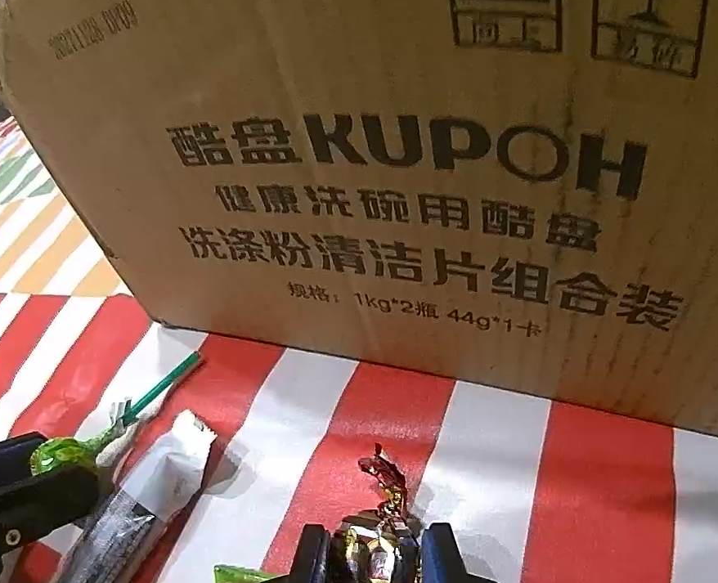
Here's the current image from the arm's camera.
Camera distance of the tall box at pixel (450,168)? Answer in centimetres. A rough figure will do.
Maybe 9 cm.
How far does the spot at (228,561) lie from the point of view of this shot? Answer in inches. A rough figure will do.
Roughly 5 in.
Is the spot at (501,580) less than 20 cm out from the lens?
yep
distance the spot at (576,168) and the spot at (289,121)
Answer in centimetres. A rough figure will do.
It's about 6 cm.
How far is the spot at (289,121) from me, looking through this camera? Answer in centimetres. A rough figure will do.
It's about 10 cm away.
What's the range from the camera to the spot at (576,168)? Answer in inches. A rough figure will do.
About 3 in.
